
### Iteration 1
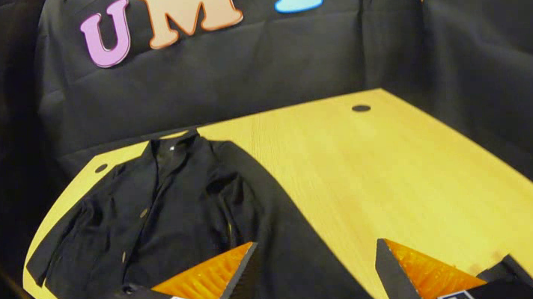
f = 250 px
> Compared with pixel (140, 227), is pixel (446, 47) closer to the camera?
no
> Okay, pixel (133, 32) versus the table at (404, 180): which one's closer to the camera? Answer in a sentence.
The table at (404, 180) is closest.

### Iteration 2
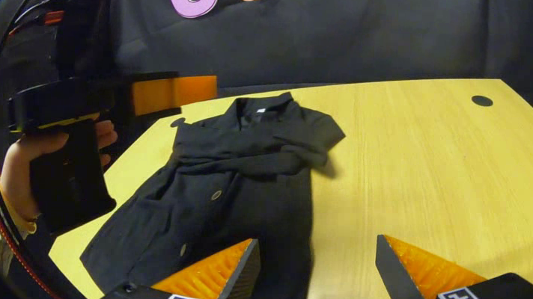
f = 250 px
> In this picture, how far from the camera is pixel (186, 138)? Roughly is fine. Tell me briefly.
526 mm.
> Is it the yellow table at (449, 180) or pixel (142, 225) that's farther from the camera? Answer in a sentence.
The farther one is pixel (142, 225).
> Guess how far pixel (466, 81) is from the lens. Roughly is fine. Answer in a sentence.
Its depth is about 488 mm.
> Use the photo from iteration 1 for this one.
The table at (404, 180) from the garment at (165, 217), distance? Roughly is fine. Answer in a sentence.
They're about 384 mm apart.
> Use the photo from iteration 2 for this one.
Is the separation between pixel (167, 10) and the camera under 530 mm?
no

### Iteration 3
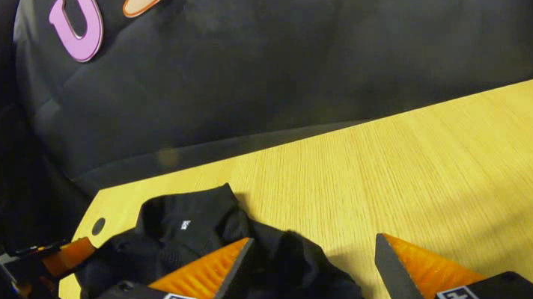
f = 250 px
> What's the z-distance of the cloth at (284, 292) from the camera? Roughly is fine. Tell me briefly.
Close to 163 mm.
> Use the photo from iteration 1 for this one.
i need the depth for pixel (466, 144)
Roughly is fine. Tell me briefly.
Approximately 364 mm.
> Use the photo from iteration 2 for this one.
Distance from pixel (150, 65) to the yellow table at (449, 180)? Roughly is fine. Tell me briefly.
Estimated: 1212 mm.
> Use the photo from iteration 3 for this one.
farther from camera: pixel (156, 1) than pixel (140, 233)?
yes
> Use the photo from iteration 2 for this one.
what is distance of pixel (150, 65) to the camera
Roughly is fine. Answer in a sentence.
Its depth is about 1018 mm.
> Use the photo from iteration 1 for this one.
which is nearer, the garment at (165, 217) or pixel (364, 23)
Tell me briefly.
Looks like the garment at (165, 217).
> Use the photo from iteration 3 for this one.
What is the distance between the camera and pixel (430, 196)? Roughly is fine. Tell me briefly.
188 mm.
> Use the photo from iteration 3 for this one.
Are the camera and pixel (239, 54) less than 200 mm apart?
no
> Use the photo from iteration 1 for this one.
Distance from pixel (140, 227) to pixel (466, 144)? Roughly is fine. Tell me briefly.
Close to 612 mm.
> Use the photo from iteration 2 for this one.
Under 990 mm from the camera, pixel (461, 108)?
yes
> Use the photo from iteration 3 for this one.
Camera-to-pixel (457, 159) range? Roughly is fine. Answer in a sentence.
Pixel (457, 159) sits about 202 mm away.
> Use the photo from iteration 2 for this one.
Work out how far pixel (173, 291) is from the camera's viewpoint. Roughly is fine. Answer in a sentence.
Pixel (173, 291) sits about 87 mm away.
